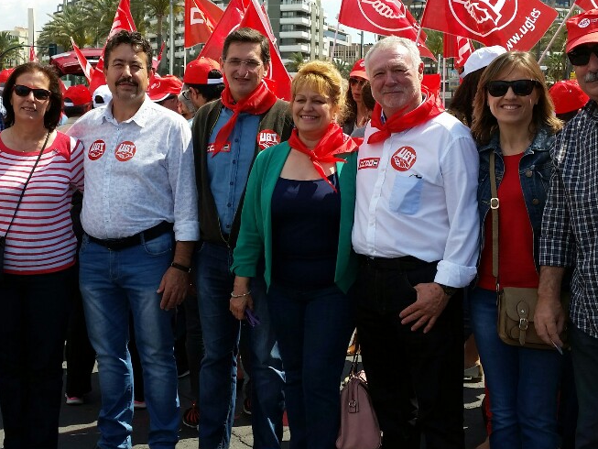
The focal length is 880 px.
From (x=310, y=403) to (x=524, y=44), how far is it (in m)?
4.09

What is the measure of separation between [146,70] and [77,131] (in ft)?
1.74

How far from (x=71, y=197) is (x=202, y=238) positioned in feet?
2.58

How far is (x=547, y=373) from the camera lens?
12.5ft

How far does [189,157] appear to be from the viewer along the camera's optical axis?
4.63m

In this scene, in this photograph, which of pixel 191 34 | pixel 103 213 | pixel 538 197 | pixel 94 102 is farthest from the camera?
pixel 191 34

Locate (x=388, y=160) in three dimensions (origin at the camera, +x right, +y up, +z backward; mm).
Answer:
(390, 280, -3914)

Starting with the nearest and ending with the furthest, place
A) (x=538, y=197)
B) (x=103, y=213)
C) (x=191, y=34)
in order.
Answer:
1. (x=538, y=197)
2. (x=103, y=213)
3. (x=191, y=34)

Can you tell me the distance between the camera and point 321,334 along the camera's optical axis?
13.4ft

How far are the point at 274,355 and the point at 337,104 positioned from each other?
1291 millimetres

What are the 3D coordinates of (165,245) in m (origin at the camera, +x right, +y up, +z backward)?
(-0.71, -0.11, -4.62)

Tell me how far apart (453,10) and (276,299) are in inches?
158

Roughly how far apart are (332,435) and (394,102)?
1579 mm

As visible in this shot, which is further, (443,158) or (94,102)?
(94,102)

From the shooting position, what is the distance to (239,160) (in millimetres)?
4600

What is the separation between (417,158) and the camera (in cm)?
384

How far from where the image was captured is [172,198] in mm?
4666

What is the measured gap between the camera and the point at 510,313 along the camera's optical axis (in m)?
3.74

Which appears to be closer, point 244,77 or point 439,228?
point 439,228

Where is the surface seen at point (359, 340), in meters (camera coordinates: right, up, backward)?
(0.28, -0.54, -4.17)

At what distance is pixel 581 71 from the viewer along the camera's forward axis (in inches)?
134

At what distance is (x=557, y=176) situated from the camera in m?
3.54
